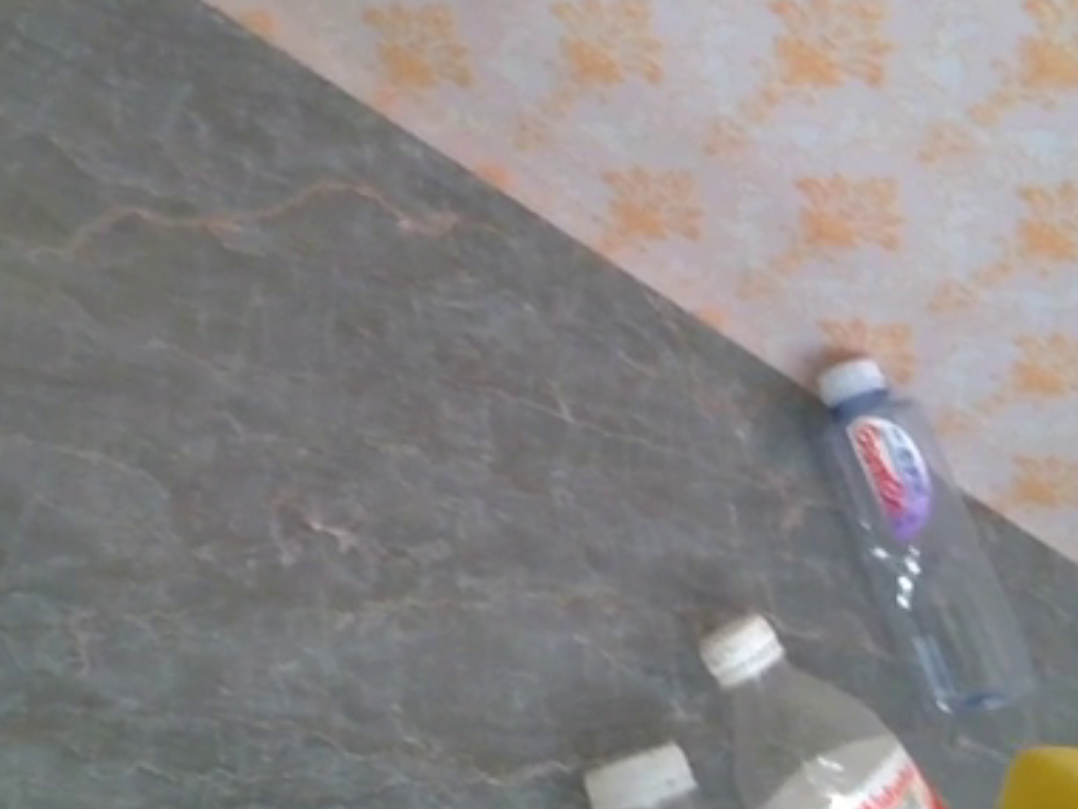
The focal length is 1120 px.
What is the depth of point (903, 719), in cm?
54.0
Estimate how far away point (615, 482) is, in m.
0.522
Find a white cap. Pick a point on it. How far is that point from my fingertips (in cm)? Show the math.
Where the fingertips would meet: pixel (439, 796), depth ≈ 9.4 cm
White cap: pixel (643, 779), depth ≈ 41.3 cm
Ahead = object depth − fingertip depth = 41.3 − 9.4 = 31.9 cm
Right of the fingertips ≈ 8.0 cm
Down from the fingertips ≈ 11.2 cm
Distance = √(ahead² + right² + down²) = √(31.9² + 8.0² + 11.2²) = 34.7 cm
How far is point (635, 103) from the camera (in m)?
0.521
